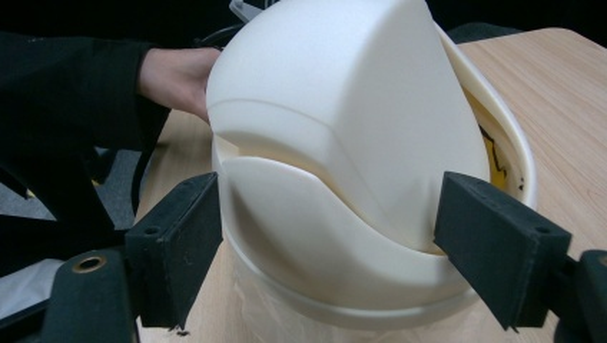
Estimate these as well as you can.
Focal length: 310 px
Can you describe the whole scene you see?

A cream-coloured plastic bin with a curved, tilted swing lid stands on a light wood-grain surface, between two dark gripper fingers. A person's hand in a dark sleeve reaches in from the left and is behind the lid. Clear plastic hangs below the rim, and something yellow shows through the gap on the right.

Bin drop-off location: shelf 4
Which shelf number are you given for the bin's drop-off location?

The bin should go to shelf 4.

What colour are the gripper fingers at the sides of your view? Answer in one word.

Black

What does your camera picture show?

It shows a cream plastic bin with a swing lid on a wooden surface, with a person's hand at the lid and your gripper fingers on either side.

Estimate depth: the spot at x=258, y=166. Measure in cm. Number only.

9.4

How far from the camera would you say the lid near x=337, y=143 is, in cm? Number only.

8.8

